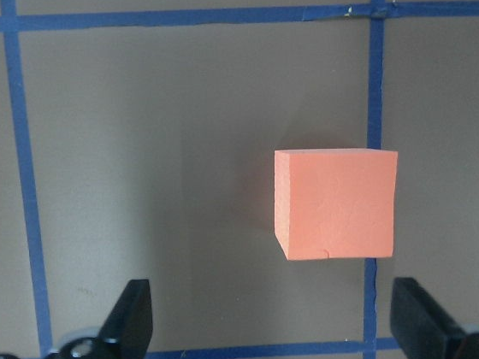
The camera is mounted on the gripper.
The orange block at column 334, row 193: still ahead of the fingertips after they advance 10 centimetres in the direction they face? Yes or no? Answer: no
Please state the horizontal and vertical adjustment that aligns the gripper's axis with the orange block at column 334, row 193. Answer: right 3.9 centimetres, up 2.4 centimetres
